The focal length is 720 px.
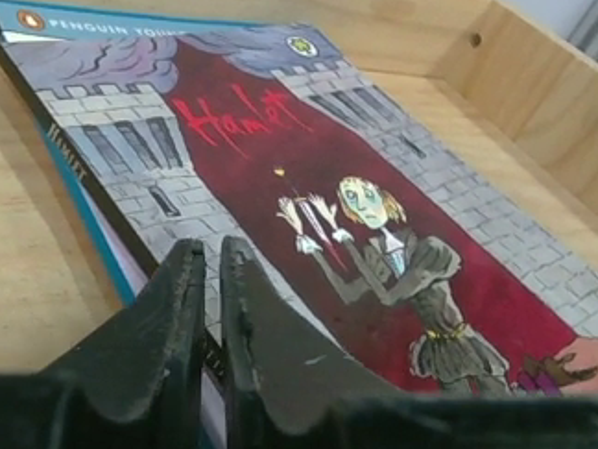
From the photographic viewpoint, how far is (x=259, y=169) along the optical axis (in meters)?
0.204

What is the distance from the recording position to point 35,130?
20.4 cm

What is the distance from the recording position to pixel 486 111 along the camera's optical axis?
38.8 centimetres

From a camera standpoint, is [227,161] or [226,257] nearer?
[226,257]

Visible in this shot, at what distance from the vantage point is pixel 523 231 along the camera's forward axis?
0.231 m

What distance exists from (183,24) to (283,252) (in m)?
0.133

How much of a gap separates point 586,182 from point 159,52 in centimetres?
21.7

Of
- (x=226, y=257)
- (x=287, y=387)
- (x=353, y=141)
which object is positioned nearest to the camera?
(x=287, y=387)

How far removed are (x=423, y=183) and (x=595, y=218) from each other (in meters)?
0.147

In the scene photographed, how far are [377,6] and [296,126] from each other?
0.136m

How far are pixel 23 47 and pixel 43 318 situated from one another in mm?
94

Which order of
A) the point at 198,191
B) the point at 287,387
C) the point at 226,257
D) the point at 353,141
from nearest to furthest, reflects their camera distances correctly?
the point at 287,387
the point at 226,257
the point at 198,191
the point at 353,141

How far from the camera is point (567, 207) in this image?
341 millimetres

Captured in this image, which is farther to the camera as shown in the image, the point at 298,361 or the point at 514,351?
the point at 514,351

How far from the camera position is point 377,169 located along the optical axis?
228 mm

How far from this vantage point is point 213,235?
17.6 cm

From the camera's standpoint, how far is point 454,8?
371mm

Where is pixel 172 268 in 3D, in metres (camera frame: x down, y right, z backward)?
(0.007, -0.022, -0.123)

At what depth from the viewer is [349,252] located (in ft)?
0.634

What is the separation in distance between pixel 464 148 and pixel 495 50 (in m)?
0.073

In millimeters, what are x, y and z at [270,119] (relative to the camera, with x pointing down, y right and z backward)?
(-33, -9, -226)

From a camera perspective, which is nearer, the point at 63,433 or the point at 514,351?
the point at 63,433

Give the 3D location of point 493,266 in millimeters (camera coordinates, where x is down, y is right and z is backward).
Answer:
(11, 54, -212)
